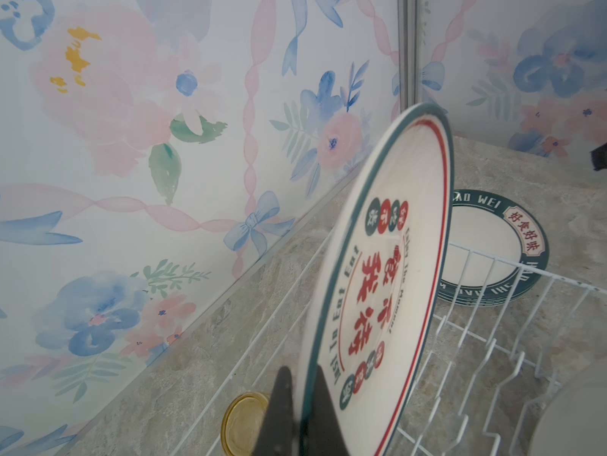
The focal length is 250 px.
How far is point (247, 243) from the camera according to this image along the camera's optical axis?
1.809 ft

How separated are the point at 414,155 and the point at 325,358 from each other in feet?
0.36

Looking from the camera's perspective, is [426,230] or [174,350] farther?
[174,350]

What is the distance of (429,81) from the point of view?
2.086 feet

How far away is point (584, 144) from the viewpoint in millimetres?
490

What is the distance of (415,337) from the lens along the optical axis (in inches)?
8.42

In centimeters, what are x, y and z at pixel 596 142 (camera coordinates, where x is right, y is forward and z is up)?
(52.7, 47.6, 14.3)

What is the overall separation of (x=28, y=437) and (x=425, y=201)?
0.69 m

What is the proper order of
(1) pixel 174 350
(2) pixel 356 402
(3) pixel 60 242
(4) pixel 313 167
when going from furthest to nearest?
1. (4) pixel 313 167
2. (1) pixel 174 350
3. (3) pixel 60 242
4. (2) pixel 356 402

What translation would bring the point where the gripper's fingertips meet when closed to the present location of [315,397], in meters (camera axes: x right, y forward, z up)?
(0.007, -0.018, 0.006)

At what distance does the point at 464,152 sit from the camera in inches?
22.39

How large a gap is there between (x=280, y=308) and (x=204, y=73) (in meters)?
0.38

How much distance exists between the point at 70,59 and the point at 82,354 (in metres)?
0.41

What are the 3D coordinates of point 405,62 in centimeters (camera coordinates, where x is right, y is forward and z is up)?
(24.2, 62.4, 36.8)

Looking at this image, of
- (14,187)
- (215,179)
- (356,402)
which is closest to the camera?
(356,402)

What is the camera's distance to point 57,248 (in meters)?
0.34

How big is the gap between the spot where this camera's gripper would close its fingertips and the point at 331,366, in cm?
3.2

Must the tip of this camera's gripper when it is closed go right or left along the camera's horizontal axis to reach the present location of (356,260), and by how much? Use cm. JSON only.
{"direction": "right", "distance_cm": 2.8}

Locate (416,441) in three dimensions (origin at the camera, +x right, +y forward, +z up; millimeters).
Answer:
(137, 306, -241)

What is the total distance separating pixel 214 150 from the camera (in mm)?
430

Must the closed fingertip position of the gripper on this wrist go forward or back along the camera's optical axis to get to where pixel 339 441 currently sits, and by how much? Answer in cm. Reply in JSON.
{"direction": "back", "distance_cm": 3.2}

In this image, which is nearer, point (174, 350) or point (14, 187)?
point (14, 187)

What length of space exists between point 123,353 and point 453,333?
566 millimetres

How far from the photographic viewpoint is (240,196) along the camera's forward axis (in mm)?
497

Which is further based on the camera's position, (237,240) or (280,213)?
(280,213)

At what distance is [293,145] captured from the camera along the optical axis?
1.737 feet

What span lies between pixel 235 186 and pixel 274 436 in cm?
45.4
